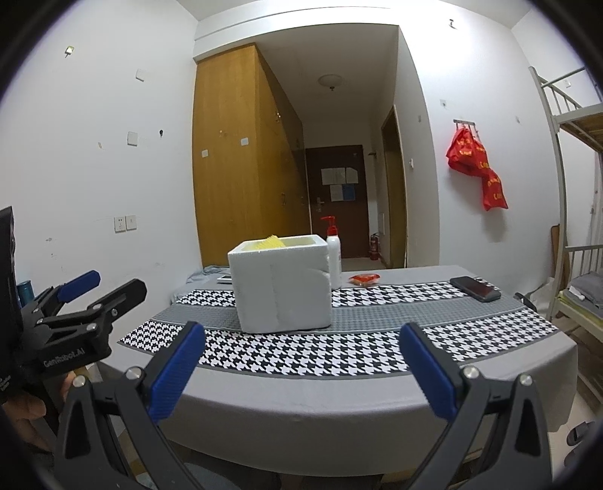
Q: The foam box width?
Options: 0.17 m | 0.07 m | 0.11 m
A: 0.17 m
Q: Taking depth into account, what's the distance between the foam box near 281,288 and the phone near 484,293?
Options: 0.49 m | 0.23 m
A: 0.49 m
